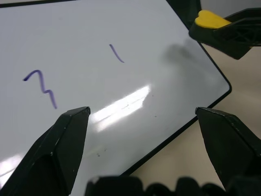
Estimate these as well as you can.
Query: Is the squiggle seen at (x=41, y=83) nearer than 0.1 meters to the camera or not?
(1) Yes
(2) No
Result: (2)
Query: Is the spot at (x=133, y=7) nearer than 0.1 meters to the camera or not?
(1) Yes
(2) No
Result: (2)
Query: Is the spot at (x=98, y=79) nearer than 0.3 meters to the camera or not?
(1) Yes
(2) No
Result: (1)
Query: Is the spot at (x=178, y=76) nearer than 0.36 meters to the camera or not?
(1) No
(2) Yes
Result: (2)
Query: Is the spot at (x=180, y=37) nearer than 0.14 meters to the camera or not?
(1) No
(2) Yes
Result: (1)
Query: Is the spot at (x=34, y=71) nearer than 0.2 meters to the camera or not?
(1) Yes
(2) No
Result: (1)
